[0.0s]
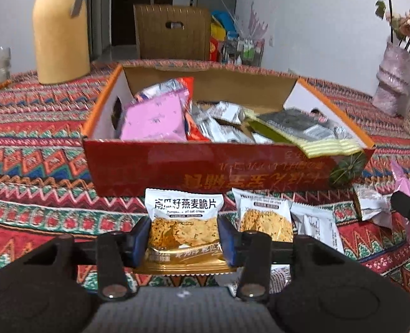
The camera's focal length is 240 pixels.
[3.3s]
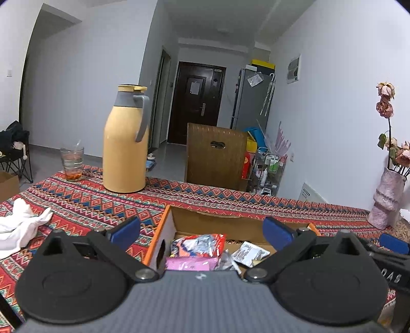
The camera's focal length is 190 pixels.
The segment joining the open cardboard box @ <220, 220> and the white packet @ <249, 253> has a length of 9 centimeters.
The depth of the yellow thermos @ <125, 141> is 48 centimeters.
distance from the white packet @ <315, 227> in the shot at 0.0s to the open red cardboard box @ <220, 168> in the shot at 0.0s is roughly 11 centimeters
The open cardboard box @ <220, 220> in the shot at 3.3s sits 38 centimeters from the camera.
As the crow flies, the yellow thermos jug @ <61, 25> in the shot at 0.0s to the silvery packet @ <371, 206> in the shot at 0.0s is 63 centimeters.
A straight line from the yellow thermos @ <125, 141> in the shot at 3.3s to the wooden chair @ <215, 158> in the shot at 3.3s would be 74 centimeters long.
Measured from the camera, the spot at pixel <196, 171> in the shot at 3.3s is 116 centimeters away.
